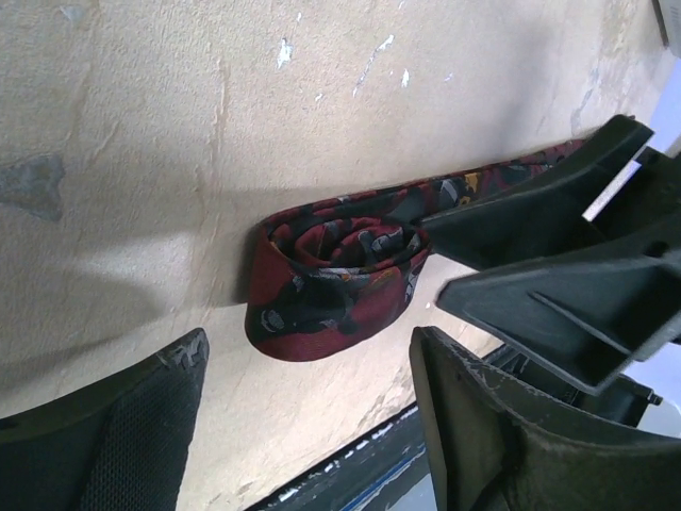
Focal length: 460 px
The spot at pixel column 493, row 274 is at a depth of 0.177 metres.
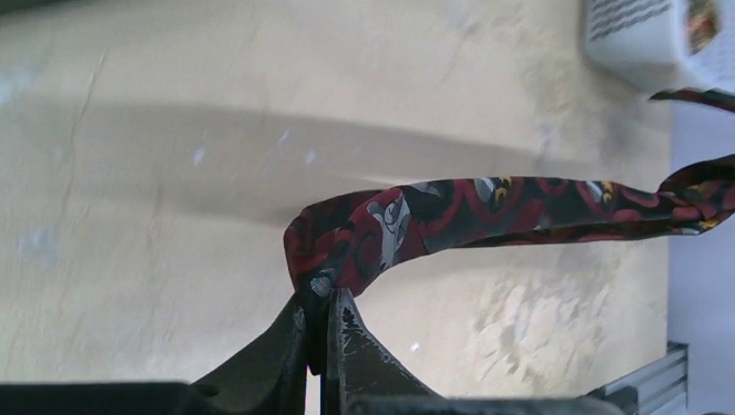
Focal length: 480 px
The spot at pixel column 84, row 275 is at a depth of 0.215 metres.
